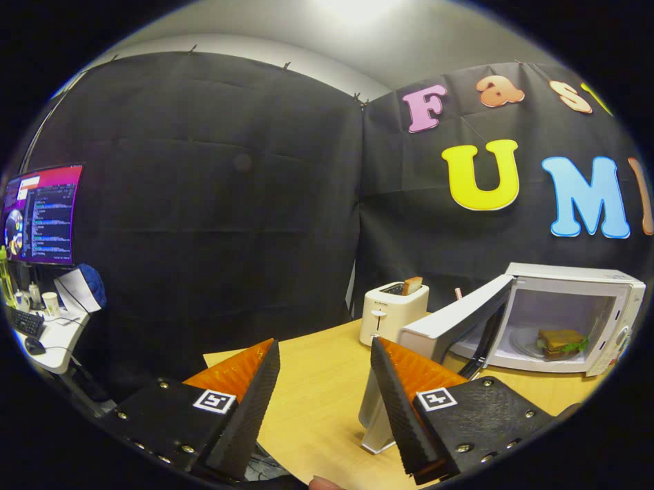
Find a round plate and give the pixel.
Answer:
[526, 347]

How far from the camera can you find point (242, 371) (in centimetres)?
9.4

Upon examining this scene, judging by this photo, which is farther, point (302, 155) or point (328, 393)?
point (302, 155)

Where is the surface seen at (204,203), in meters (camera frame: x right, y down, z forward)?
(-0.442, -0.175, 0.727)

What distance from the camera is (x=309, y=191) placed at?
0.950 meters

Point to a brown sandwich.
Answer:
(561, 341)

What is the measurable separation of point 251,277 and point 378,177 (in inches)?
29.80

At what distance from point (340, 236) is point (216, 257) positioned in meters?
0.541

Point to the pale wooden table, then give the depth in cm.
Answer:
(321, 389), 34.8 cm

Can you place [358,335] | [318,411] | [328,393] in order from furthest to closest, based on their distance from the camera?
[358,335] > [328,393] > [318,411]

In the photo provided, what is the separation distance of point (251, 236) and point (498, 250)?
0.880 meters

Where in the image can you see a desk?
(54, 337)

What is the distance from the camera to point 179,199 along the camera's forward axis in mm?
675

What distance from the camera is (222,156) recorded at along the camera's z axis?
739mm

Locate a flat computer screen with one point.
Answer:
(42, 213)

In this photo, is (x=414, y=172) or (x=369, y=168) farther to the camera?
(x=369, y=168)

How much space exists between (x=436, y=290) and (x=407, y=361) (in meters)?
0.773

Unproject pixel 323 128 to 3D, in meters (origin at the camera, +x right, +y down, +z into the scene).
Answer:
(-0.016, -0.653, 0.964)

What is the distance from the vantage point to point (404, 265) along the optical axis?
0.890 m

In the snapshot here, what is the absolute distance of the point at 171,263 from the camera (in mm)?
673

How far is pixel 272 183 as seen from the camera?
2.821ft

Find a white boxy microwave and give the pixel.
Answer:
(568, 299)

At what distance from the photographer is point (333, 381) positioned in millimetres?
376
